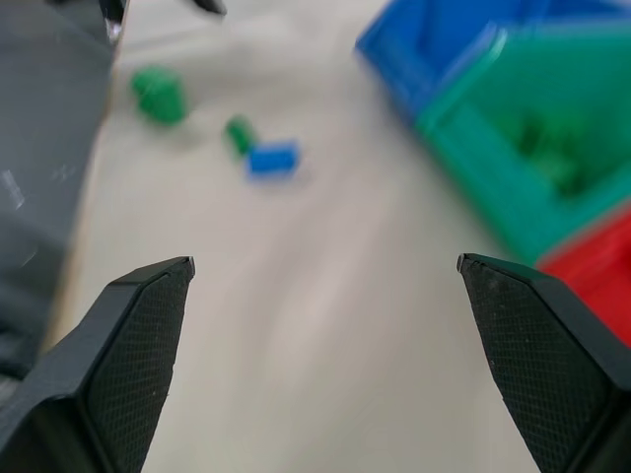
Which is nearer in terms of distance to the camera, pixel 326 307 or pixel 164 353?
pixel 164 353

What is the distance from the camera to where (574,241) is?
0.161 m

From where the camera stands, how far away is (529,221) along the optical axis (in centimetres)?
18.2

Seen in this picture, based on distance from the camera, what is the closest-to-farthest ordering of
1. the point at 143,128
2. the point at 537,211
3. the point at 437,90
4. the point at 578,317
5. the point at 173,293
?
the point at 578,317, the point at 173,293, the point at 537,211, the point at 437,90, the point at 143,128

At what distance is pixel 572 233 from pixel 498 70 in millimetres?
107

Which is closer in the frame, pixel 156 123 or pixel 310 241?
pixel 310 241

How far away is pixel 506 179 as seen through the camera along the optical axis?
19.5 cm

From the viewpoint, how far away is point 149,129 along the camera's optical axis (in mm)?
288

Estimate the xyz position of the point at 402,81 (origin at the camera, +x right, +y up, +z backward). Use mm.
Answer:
(64, 106, -268)

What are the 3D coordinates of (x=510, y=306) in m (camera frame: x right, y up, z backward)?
(0.041, -0.015, -0.080)

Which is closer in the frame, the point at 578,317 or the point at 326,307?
the point at 578,317

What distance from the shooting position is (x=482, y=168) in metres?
0.208

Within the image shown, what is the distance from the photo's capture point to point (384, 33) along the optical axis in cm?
30.1

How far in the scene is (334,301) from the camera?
0.618ft

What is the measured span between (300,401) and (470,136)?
0.165 meters

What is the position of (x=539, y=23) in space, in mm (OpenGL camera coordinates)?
(192, 177, -323)

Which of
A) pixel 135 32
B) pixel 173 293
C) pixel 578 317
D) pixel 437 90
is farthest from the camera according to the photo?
pixel 135 32

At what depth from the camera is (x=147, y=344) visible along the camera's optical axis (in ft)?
0.237

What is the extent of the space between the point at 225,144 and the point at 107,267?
0.120 meters

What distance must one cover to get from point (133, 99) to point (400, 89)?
21.2cm

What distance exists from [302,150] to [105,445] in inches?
9.28

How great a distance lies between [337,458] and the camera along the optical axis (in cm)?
14.0
